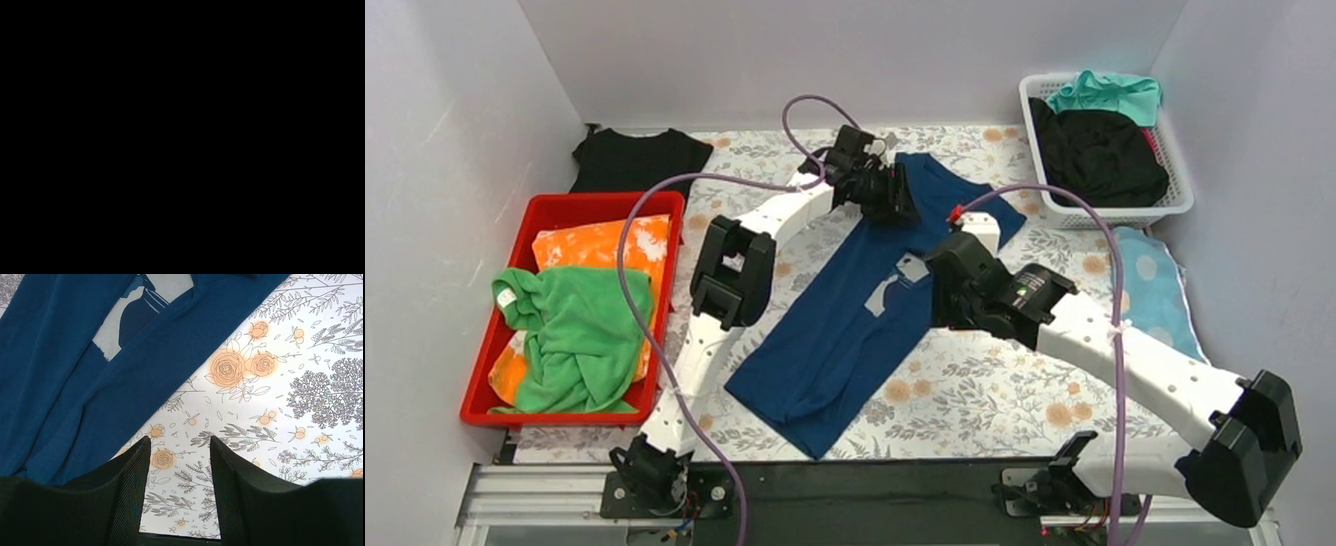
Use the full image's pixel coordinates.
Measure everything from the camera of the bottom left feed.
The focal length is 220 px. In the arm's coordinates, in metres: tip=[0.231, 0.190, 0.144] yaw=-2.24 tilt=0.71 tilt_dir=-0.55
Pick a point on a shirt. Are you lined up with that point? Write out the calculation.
Shirt: at (68, 365)
Spot straight below the gripper: (191, 410)
Gap right in the picture ≈ -0.153 m
Gap up in the picture ≈ 0.055 m
Picture right, in the arm's axes = (cos(yaw), sin(yaw)) = (cos(-2.24), sin(-2.24)) = (-0.620, -0.784)
Picture up, in the arm's axes = (-sin(yaw), cos(yaw)) = (0.784, -0.620)
Move = gap right · picture right + gap up · picture up = -0.153 · (-0.620, -0.784) + 0.055 · (0.784, -0.620) = (0.138, 0.086) m
Target = tip + move = (0.231, 0.190) + (0.138, 0.086) = (0.369, 0.276) m
Length of the move = √(0.138² + 0.086²) = 0.163 m
Lined up (within 0.02 m)? 0.163 ≥ 0.02, so no
